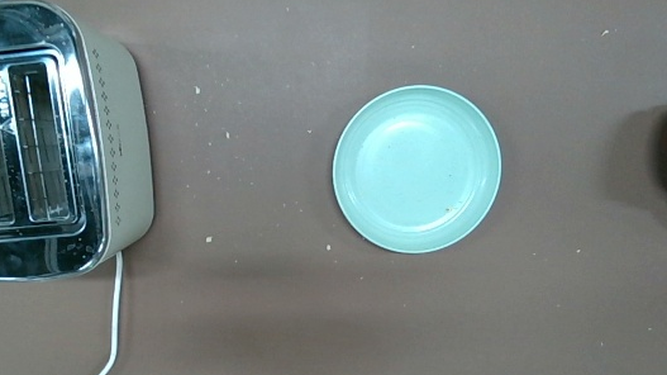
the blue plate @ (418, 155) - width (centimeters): 19.8
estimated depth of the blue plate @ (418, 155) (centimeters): 59.1
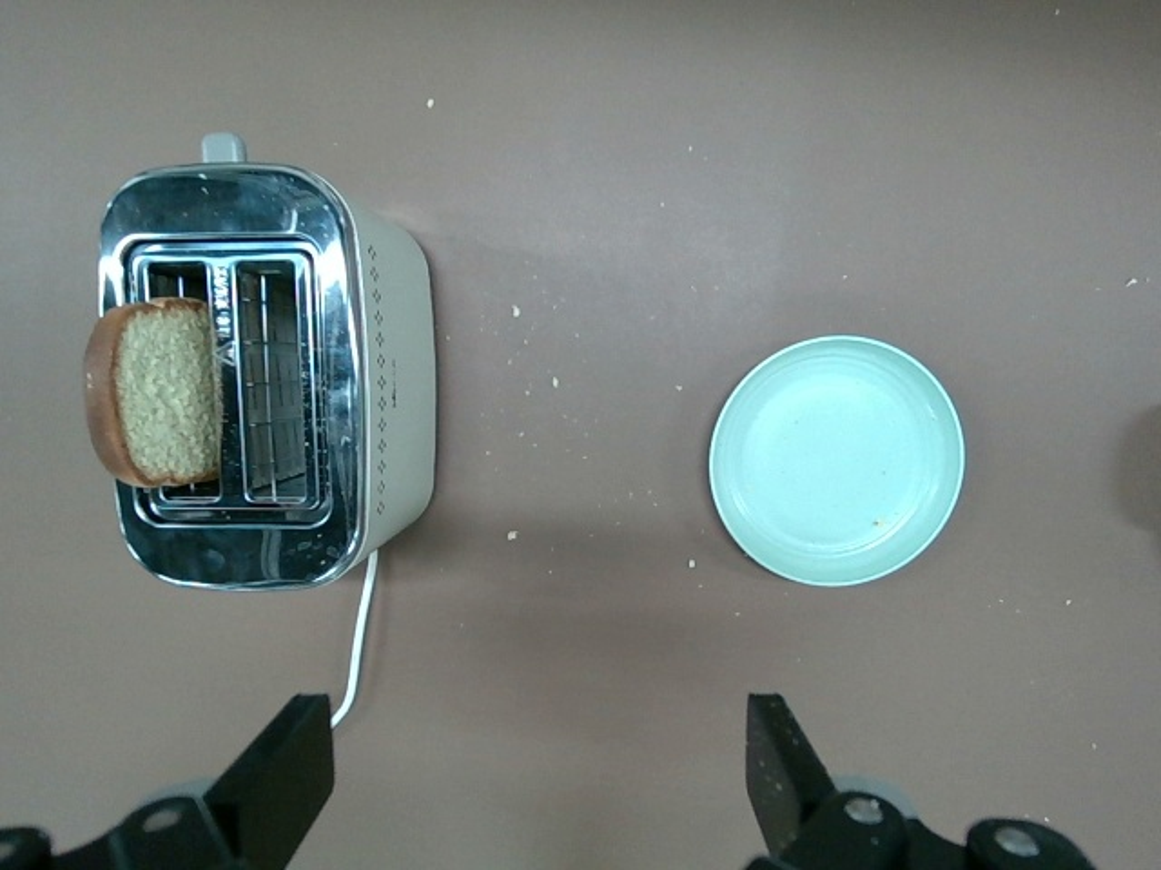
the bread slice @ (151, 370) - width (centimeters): 7.0
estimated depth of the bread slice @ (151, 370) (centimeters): 37.7
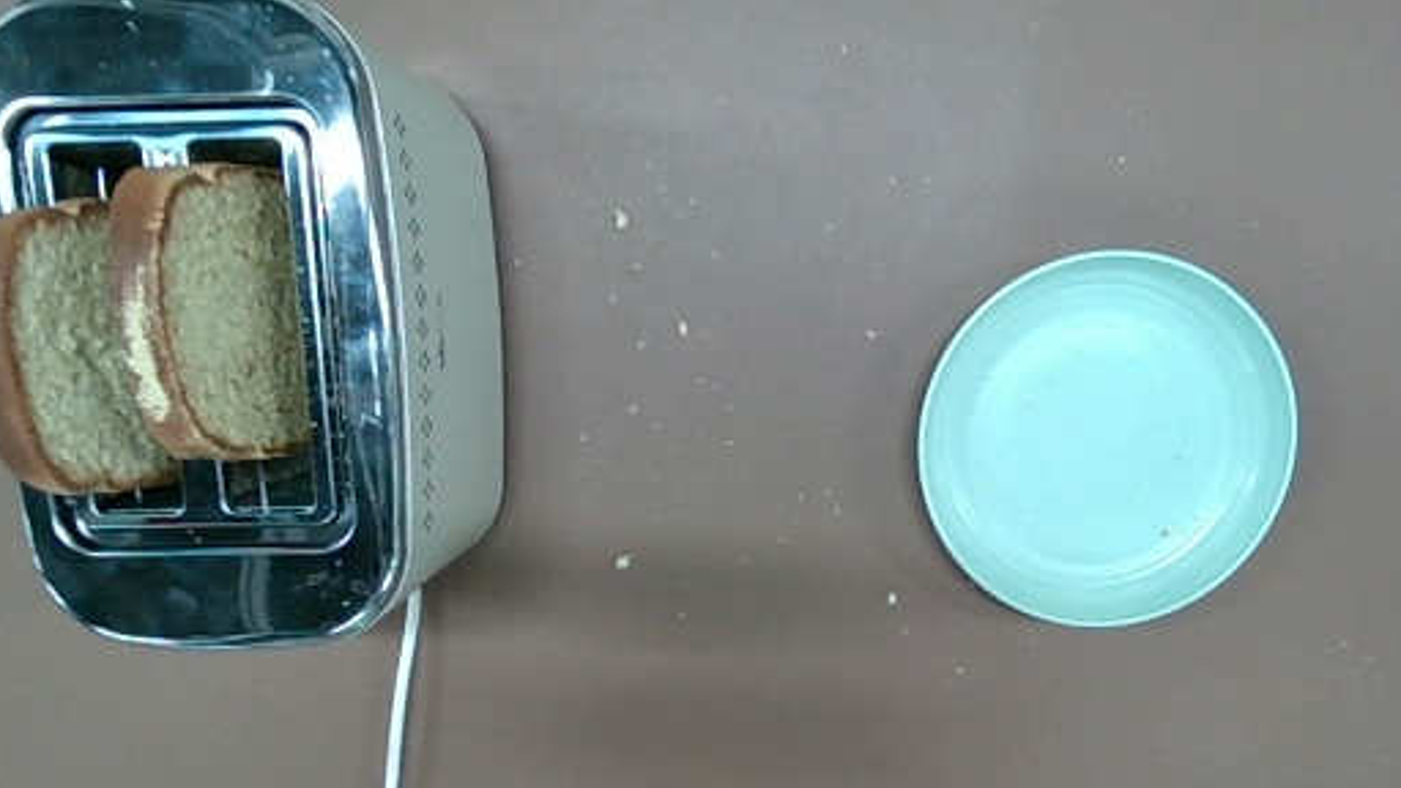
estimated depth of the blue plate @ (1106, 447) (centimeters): 56.9
